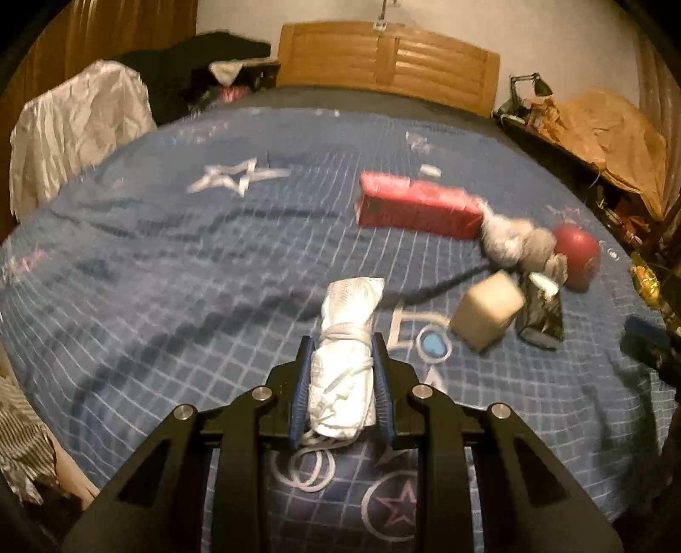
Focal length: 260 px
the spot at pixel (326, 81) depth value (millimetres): 1399
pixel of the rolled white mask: (345, 362)
